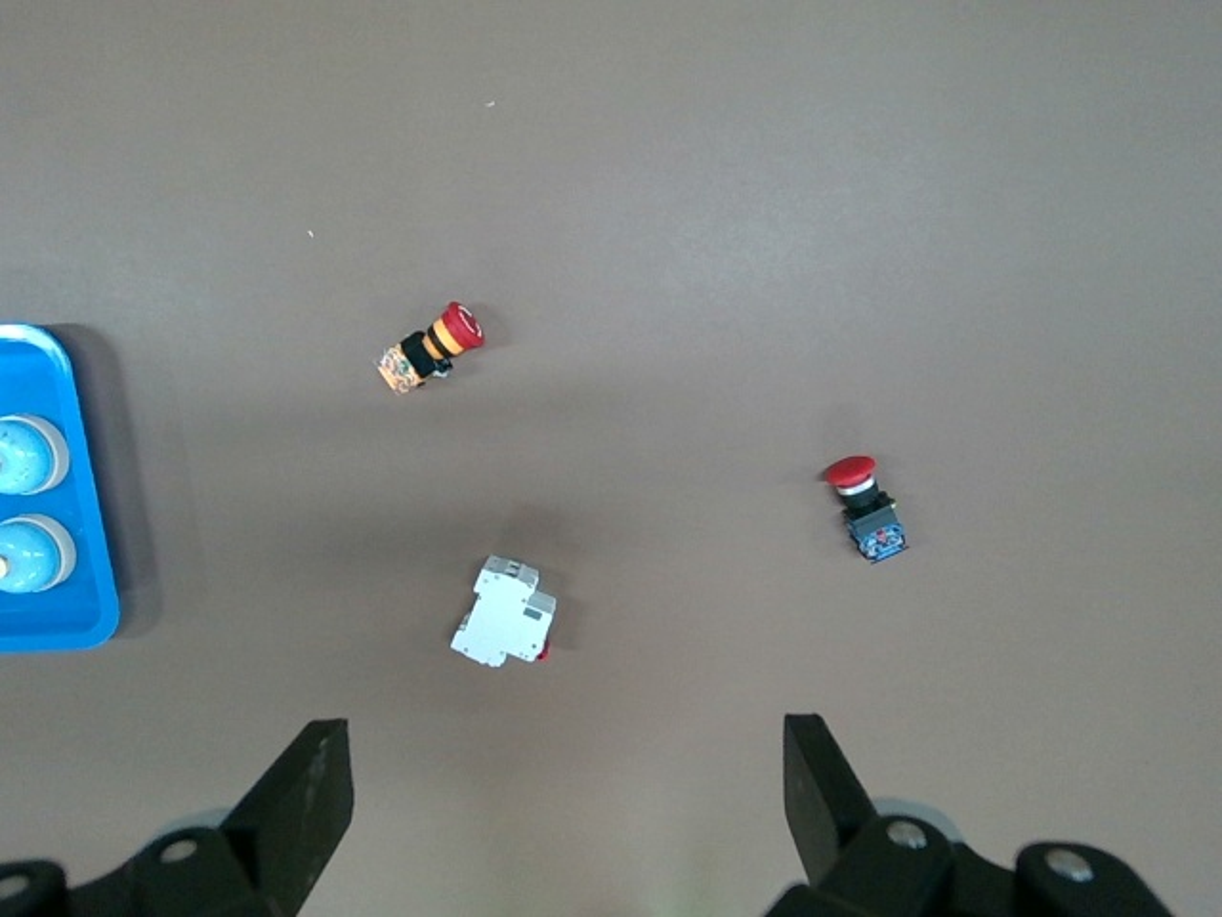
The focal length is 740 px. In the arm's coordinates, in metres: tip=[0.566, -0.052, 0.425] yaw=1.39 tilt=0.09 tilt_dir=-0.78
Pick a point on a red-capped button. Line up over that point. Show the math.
Red-capped button: pixel (854, 469)
Where the gripper would land: (622, 435)
Gap right in the picture ≈ 0.175 m
Gap up in the picture ≈ -0.023 m
Picture right, in the arm's axes = (cos(yaw), sin(yaw)) = (cos(1.39), sin(1.39)) = (0.180, 0.984)
Picture up, in the arm's axes = (-sin(yaw), cos(yaw)) = (-0.984, 0.180)
Move = gap right × picture right + gap up × picture up = 0.175 × (0.180, 0.984) + (-0.023) × (-0.984, 0.180) = (0.054, 0.168) m
Goal = tip + move = (0.566, -0.052) + (0.054, 0.168) = (0.620, 0.116) m
Distance to move = √(0.054² + 0.168²) = 0.176 m
Already lined up (within 0.02 m)? 0.176 ≥ 0.02, so no
